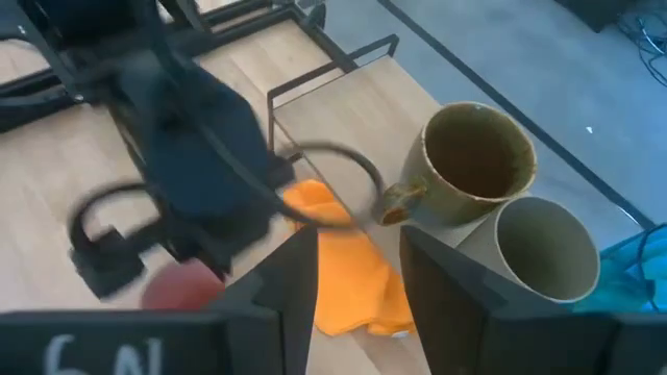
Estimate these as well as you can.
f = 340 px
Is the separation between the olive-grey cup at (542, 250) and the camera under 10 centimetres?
Nope
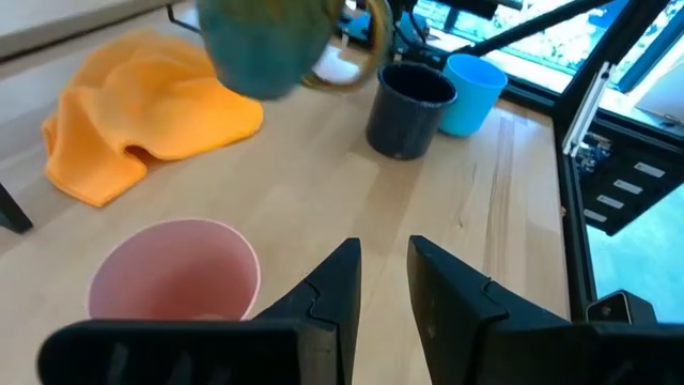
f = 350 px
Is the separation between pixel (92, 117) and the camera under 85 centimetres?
Yep
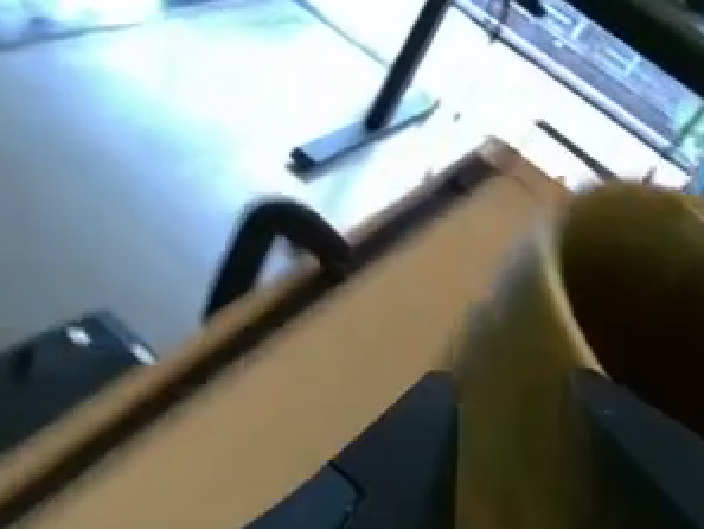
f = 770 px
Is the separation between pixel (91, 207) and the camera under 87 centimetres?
Nope
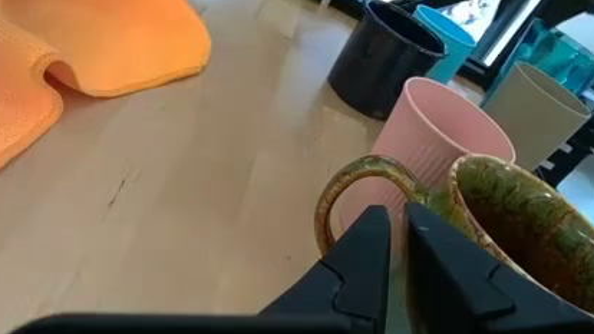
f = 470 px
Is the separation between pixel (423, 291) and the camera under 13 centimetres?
Yep
